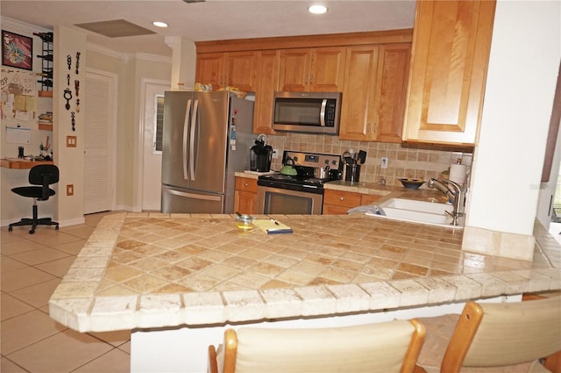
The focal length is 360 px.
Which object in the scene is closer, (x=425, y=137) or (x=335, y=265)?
(x=335, y=265)

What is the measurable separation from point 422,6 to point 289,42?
2454mm

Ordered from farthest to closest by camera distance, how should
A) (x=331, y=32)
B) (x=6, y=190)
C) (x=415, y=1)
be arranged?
(x=6, y=190) → (x=331, y=32) → (x=415, y=1)

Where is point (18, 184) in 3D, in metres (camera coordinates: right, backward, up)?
(-3.33, -4.59, 0.02)

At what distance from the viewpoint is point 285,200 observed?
145 inches

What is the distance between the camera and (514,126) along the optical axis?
1.38m

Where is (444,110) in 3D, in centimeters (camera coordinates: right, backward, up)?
(73, -161, 34)

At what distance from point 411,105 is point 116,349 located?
86.0 inches

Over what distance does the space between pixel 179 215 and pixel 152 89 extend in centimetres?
460

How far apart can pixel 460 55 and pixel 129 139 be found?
530 cm

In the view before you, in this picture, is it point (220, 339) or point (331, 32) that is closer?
point (220, 339)

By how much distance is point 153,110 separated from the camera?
5.79 metres

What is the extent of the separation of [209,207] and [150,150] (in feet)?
8.01

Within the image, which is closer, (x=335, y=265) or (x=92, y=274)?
(x=92, y=274)

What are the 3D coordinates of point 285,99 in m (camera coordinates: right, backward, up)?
(0.05, -3.92, 0.94)

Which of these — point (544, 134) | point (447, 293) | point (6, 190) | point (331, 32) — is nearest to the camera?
point (447, 293)

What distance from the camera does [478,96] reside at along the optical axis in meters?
1.53

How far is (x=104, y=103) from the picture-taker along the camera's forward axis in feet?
18.0

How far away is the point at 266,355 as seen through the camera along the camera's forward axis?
2.24 ft

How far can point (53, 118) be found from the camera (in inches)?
178

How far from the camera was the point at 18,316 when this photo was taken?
2461mm

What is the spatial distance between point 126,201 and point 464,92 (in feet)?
18.0

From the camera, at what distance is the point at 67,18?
4.02 metres
